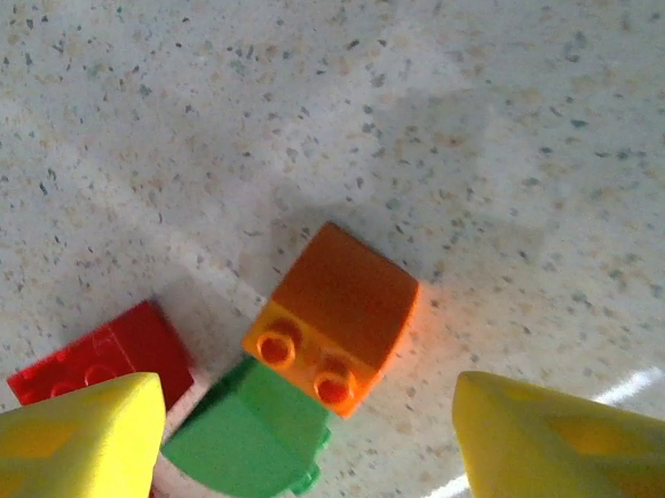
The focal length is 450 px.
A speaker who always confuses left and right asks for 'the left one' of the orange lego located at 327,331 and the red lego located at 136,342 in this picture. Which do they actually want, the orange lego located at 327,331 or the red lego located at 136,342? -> the orange lego
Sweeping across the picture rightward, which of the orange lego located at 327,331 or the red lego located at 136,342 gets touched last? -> the orange lego
